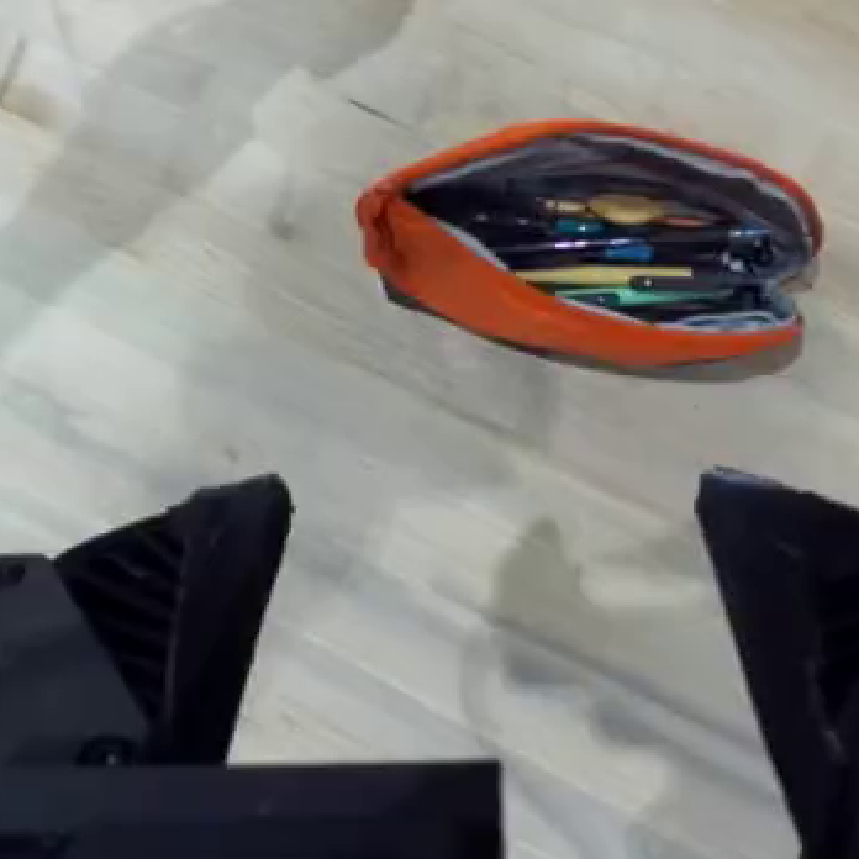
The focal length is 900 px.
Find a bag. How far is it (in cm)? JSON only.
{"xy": [588, 245], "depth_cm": 45.5}
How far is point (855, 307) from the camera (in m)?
0.477
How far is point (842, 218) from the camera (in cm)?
48.1
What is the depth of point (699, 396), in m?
0.482
